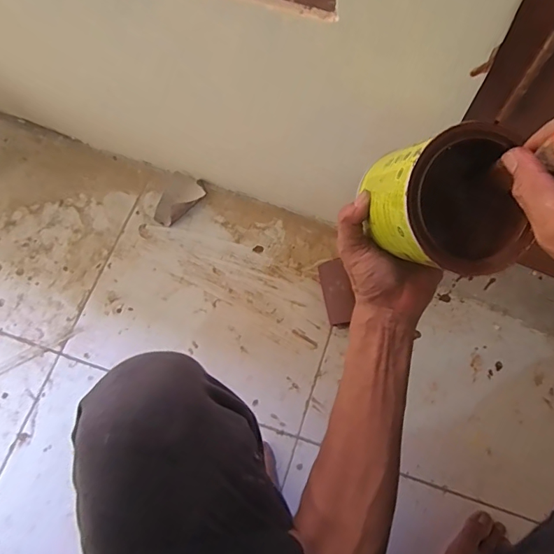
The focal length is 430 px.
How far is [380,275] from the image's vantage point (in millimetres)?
380

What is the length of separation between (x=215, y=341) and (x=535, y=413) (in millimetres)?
508

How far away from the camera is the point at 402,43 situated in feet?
1.12

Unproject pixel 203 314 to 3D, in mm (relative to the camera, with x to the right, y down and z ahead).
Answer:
(-117, 60, 724)

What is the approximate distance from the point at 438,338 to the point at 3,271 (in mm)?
734

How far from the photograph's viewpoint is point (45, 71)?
75.1 centimetres

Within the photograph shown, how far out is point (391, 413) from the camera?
386mm

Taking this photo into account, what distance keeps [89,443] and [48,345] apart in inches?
18.62

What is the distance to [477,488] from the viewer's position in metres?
0.61

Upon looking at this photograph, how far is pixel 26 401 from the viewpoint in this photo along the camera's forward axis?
0.70 m

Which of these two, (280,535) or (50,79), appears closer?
(280,535)

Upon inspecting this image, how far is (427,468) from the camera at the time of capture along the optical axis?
62.8cm

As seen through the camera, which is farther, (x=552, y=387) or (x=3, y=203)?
(x=3, y=203)

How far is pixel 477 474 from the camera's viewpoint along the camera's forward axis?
2.029 feet

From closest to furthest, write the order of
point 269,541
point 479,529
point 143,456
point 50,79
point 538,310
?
1. point 143,456
2. point 269,541
3. point 479,529
4. point 538,310
5. point 50,79

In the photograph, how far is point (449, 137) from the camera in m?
0.28

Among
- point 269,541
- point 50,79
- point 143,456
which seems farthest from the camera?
point 50,79

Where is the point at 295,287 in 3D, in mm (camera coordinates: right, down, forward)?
(34, 17, 726)

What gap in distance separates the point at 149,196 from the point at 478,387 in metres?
0.64

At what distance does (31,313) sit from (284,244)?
0.43 m

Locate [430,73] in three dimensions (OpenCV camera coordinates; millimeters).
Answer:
(136, -179, 361)

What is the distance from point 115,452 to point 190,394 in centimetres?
6.1

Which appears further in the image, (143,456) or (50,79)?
(50,79)
